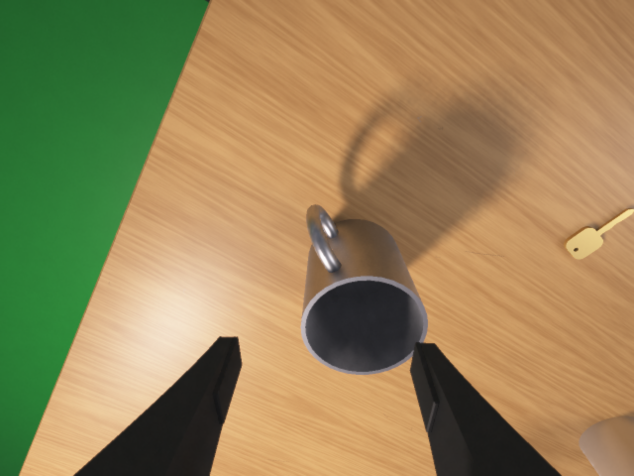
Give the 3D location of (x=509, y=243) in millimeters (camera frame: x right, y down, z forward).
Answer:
(170, 5, 281)

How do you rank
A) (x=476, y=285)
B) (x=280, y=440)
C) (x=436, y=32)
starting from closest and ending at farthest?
(x=436, y=32) → (x=476, y=285) → (x=280, y=440)

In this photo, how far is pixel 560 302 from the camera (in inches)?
12.07

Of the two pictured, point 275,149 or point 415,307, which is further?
point 275,149

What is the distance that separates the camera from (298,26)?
0.21 metres

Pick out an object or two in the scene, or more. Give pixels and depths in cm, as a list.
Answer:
- key (591, 237): 27.2 cm
- mug (359, 309): 28.9 cm

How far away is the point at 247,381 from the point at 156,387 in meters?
0.11

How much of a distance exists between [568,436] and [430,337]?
0.25 metres

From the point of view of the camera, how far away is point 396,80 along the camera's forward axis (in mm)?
228

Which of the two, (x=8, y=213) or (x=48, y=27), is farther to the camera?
(x=8, y=213)

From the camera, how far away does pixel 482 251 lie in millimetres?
285

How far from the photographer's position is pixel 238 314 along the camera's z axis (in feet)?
1.06

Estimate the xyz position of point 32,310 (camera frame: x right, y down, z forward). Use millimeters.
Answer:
(-1039, 266, 1158)

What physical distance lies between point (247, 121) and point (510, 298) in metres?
0.29

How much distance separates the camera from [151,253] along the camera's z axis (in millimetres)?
295

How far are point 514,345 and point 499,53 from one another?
0.907 ft

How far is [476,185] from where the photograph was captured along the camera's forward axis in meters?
0.26

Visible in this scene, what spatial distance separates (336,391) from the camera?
14.49 inches
